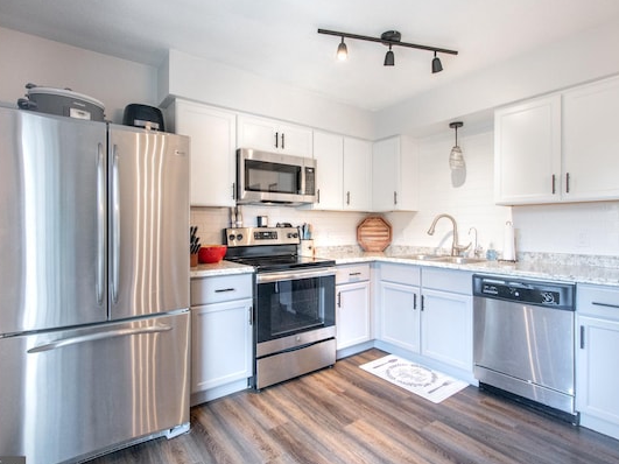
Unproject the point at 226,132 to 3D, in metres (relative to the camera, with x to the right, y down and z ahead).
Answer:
(-0.69, -0.84, 2.88)

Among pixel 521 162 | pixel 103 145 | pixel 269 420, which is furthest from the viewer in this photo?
pixel 521 162

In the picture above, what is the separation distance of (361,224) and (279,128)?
5.10 feet

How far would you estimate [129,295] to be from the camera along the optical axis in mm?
1918

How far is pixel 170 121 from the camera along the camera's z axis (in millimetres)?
2792

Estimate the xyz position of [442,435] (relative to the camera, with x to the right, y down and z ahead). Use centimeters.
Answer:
(80, 123, 202)

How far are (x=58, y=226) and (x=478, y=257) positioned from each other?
324cm

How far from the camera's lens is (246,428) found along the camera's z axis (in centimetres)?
214

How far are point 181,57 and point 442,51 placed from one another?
194cm

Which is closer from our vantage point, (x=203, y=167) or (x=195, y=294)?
(x=195, y=294)

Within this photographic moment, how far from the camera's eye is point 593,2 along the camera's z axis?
1.96m

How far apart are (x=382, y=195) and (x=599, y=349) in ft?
7.76

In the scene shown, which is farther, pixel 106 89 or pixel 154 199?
pixel 106 89

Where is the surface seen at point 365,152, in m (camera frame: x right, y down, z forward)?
(0.65, -0.92, 3.92)

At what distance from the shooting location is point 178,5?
2061mm

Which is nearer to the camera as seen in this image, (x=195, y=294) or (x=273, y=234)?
(x=195, y=294)

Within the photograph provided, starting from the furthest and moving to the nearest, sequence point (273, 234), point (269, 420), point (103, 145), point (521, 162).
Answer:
point (273, 234), point (521, 162), point (269, 420), point (103, 145)

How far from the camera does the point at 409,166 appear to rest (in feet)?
12.3

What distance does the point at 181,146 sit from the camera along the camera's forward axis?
2.09 metres

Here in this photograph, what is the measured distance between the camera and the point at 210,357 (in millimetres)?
2412

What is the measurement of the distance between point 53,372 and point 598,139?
3542 mm

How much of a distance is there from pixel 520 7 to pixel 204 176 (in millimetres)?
2416

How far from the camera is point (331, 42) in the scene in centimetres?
244
